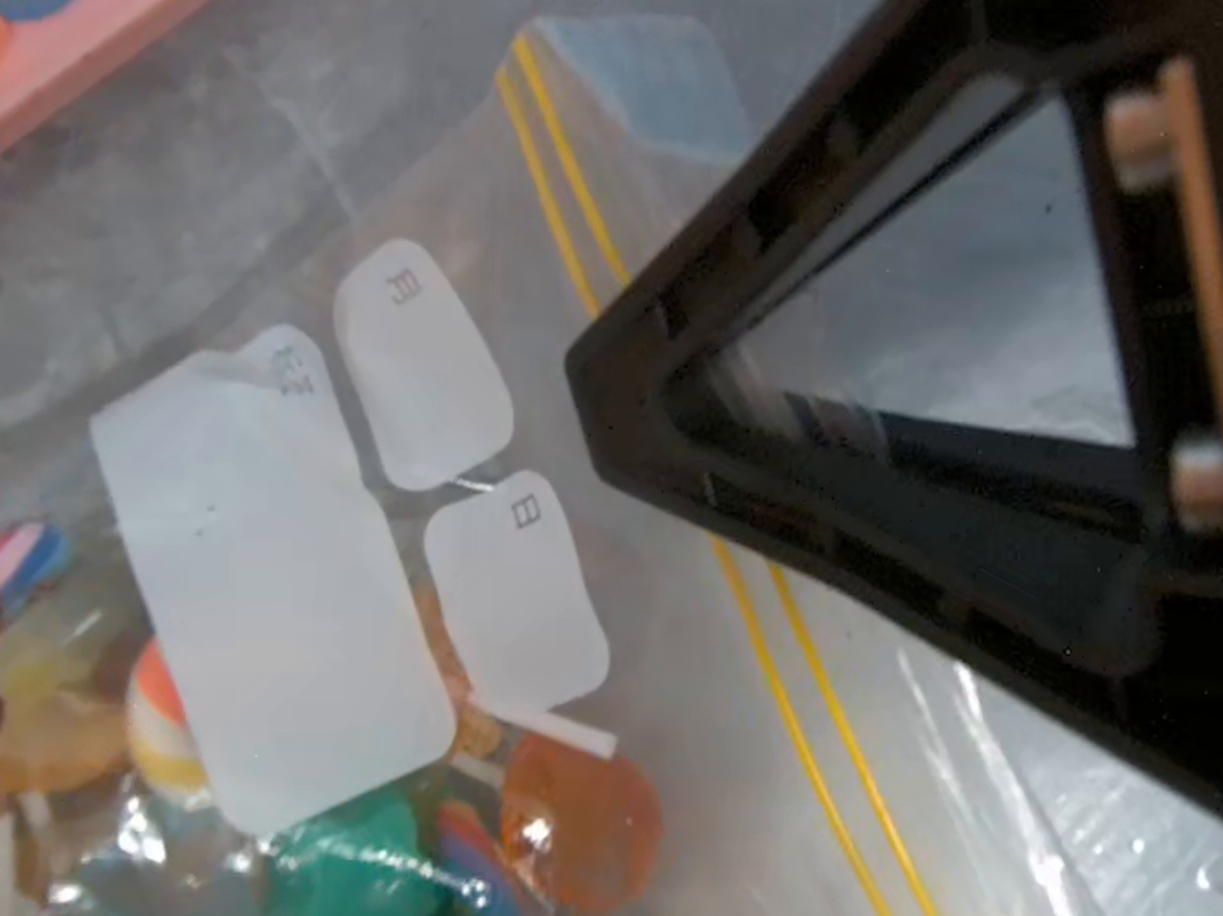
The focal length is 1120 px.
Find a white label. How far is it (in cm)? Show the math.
Position in the image: (524, 628)
Edges: (481, 494), (550, 707)
Apparent span = sqrt((550 - 481)^2 + (707 - 494)^2) = 224 px
Physical span ≈ 2.7 cm
Distance from the camera = focal length * physical span / apparent span = 1120 * 2.7 / 224 = 13.5 cm
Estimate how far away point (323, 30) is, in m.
0.169
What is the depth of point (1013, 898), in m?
0.162
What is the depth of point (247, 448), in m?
0.136
